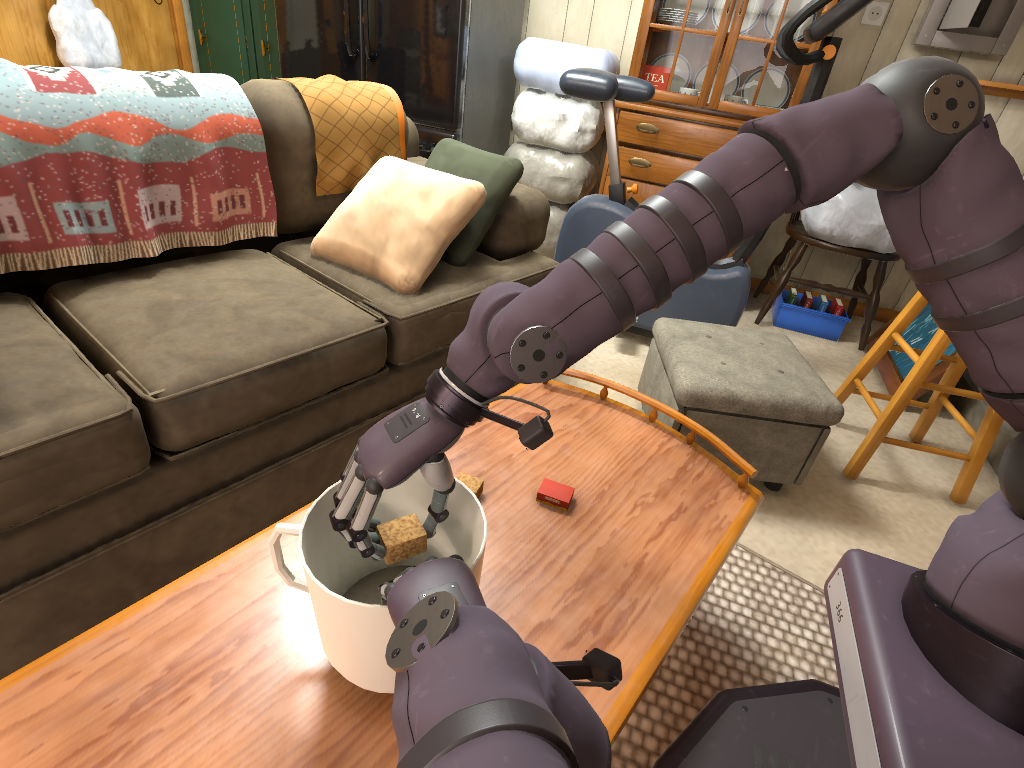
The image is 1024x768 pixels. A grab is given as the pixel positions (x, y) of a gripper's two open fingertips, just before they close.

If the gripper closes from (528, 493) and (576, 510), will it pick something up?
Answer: Yes

